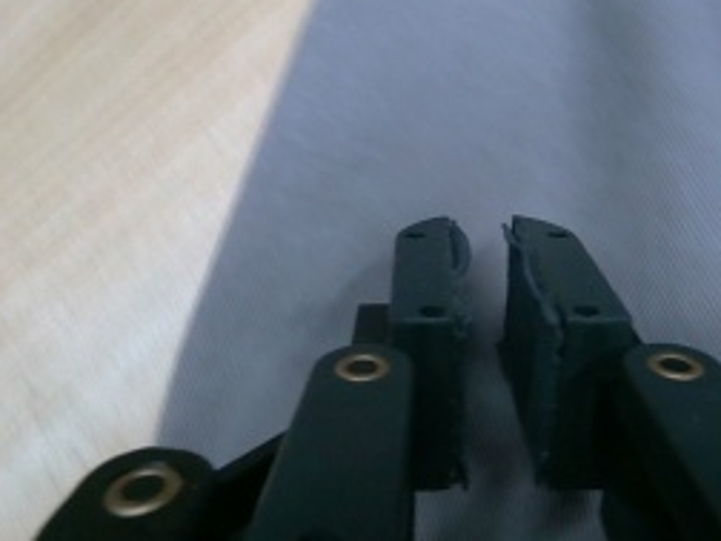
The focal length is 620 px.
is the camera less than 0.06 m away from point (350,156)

No.

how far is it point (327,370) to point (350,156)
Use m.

About 0.06 m.

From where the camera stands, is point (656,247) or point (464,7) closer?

Point (656,247).

